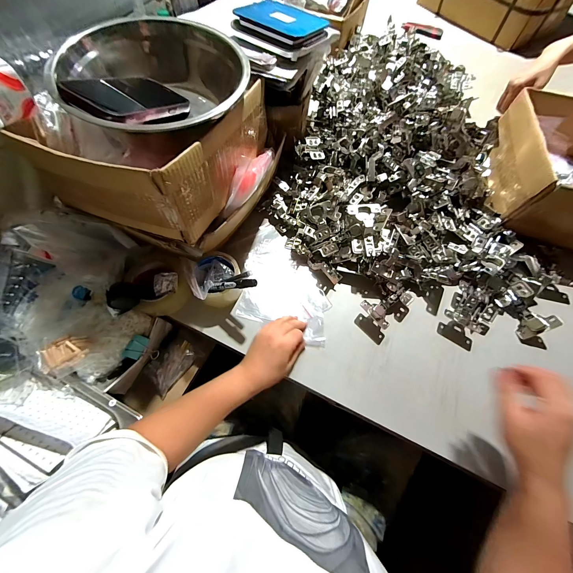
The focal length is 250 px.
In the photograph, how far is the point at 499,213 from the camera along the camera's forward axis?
1.746 ft

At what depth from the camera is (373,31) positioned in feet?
3.156

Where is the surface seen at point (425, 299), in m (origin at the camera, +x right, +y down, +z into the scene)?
(0.272, 0.026, 0.497)

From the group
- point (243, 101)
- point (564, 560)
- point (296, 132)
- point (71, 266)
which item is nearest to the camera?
point (564, 560)

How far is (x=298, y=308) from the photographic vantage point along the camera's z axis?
1.599 feet

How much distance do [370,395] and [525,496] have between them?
198mm

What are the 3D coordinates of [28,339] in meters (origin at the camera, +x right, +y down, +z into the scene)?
(-0.437, 0.089, 0.430)

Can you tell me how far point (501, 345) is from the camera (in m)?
0.462

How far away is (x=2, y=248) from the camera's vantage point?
385 millimetres

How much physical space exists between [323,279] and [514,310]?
1.197 feet

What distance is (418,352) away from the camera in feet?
1.494

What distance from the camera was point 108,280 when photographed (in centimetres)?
43.2

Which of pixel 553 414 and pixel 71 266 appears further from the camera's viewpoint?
pixel 71 266

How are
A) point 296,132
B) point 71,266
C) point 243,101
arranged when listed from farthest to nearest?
point 296,132 > point 71,266 > point 243,101

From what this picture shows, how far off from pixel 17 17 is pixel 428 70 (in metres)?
0.889

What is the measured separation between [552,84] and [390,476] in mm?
1381

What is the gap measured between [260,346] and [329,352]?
131 millimetres

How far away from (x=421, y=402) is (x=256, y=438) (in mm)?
305

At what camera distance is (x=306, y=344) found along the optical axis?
1.508ft

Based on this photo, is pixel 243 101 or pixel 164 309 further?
pixel 164 309

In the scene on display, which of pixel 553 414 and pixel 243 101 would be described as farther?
pixel 243 101

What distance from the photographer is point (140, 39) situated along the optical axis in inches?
14.16

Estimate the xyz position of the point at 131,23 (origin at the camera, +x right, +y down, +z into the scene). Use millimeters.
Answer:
(-215, -364, 352)
